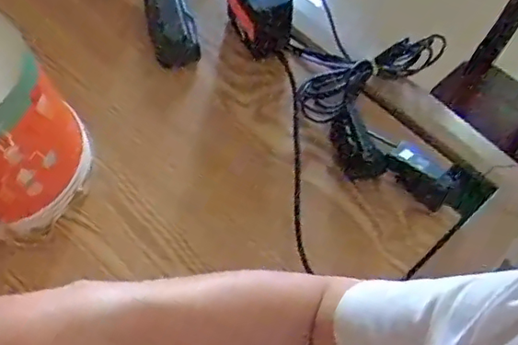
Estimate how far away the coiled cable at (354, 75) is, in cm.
64.3
